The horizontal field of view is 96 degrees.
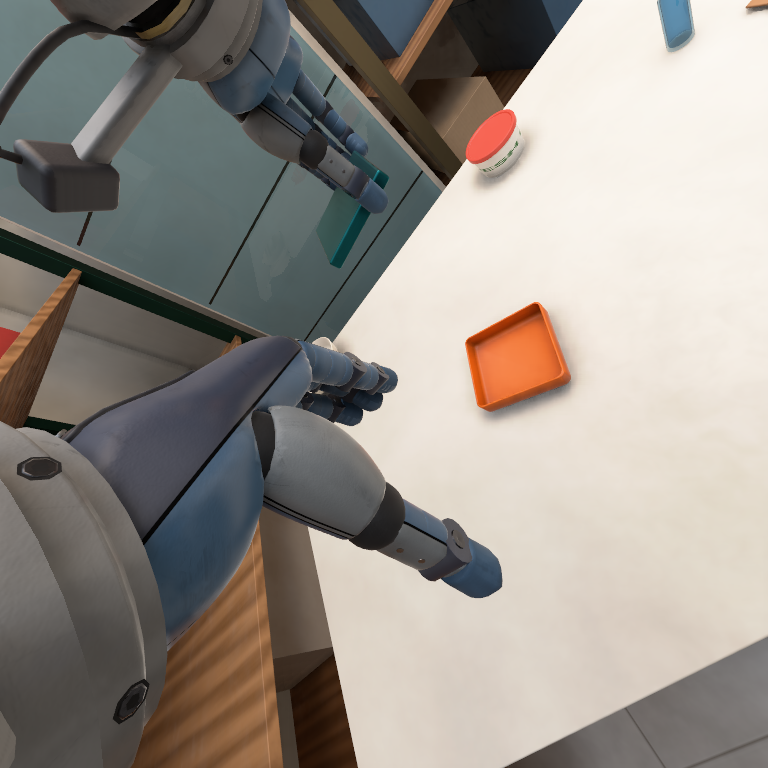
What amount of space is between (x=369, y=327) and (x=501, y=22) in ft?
4.39

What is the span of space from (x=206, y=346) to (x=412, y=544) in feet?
8.14

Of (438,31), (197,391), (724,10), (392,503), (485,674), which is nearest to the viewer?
(197,391)

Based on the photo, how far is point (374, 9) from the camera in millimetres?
944

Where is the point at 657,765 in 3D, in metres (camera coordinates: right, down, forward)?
(0.689, 0.961, 0.861)

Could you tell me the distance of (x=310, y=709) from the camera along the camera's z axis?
3.658 feet

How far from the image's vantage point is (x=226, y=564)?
0.06m

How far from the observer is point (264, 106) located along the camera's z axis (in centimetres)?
18.1

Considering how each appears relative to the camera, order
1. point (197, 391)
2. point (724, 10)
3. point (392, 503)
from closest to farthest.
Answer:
point (197, 391) → point (392, 503) → point (724, 10)

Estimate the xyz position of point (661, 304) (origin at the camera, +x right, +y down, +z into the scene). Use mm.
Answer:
(333, -95, 410)

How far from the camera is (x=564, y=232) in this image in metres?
0.54

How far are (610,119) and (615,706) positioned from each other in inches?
30.55

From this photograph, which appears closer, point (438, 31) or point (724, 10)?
point (724, 10)

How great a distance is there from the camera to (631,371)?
0.41 m

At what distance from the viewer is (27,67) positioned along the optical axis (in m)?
0.11

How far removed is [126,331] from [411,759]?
7.752 ft

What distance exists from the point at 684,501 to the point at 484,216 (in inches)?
22.68

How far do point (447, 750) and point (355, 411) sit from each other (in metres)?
0.51

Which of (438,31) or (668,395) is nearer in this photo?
(668,395)

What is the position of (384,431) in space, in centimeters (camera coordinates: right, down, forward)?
(0.1, 9.6, 69.3)

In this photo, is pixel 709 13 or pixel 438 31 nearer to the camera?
pixel 709 13

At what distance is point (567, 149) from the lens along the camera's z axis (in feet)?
1.93

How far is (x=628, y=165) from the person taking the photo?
0.50 m
